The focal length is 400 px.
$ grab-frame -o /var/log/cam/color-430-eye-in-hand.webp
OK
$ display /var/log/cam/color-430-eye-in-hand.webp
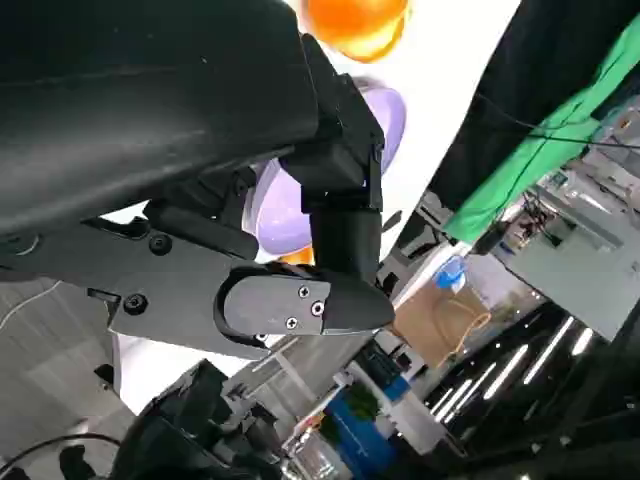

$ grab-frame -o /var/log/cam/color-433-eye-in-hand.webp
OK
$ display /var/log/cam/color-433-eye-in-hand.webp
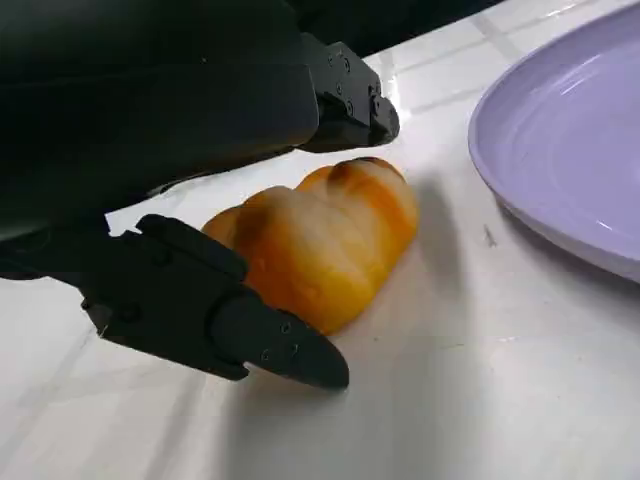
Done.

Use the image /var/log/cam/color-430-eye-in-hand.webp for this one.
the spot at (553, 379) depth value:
4.7 m
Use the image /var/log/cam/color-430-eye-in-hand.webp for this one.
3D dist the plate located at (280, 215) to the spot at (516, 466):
4.8 m
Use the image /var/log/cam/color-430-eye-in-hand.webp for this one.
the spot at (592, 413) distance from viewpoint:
3.7 m
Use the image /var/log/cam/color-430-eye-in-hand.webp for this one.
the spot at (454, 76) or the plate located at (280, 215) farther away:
the spot at (454, 76)
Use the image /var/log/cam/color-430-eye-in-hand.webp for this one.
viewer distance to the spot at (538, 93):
0.7 m
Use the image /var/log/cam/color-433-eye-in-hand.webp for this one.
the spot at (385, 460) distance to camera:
0.1 m
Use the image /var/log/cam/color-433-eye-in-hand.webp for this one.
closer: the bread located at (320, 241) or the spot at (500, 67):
the bread located at (320, 241)
